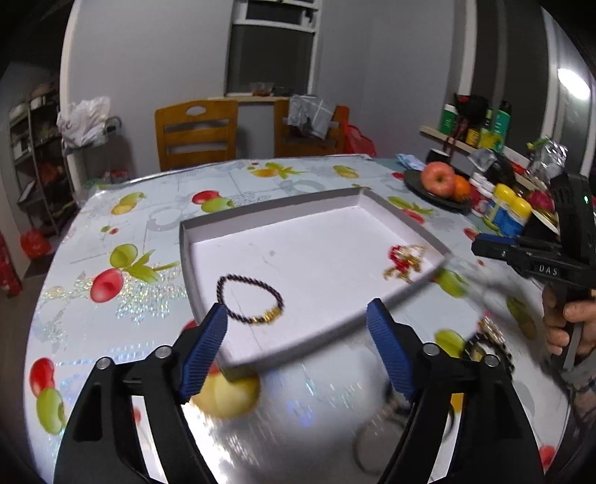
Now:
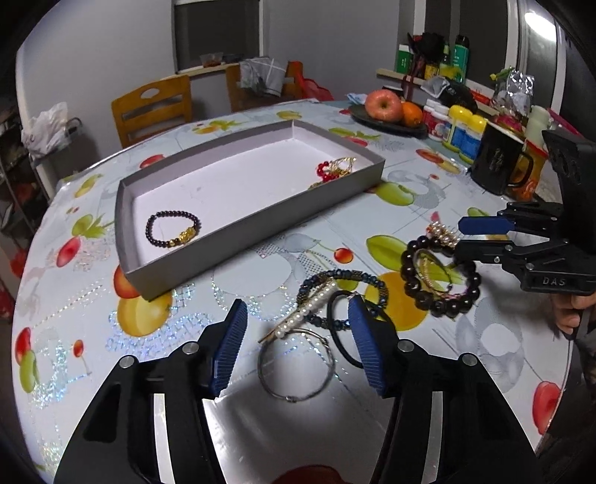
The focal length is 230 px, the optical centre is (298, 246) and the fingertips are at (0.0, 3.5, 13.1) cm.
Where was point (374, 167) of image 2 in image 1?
[443, 261]
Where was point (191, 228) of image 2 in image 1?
[277, 307]
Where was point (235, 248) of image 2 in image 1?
[329, 340]
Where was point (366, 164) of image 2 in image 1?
[436, 255]
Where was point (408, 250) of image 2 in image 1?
[466, 346]
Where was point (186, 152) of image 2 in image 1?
[256, 206]
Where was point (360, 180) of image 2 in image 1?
[430, 271]
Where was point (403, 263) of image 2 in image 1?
[462, 356]
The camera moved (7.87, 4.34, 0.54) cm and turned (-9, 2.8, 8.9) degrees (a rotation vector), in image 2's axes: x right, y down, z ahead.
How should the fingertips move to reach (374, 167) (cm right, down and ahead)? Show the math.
Same point in image 1: (443, 261)
Lens distortion: too large to triangulate
Depth ≈ 24.4 cm
Right of the camera ≈ 8.8 cm
Down from the camera ≈ -9.0 cm
Offset = (right, down, depth) - fingertips = (8.8, -9.0, 24.4) - (0.0, 3.5, 13.1) = (8.8, -12.5, 11.3) cm
Would closing now pinch that exact spot? no
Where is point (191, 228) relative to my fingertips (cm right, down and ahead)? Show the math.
Same point in image 1: (277, 307)
Lens distortion: too large to triangulate
Depth ≈ 20.1 cm
Right of the camera ≈ -10.1 cm
Down from the camera ≈ -1.7 cm
Offset = (right, down, depth) - fingertips = (-10.1, -1.7, 20.1) - (0.0, 3.5, 13.1) = (-10.1, -5.2, 7.0) cm
Would closing now pinch that exact spot? no
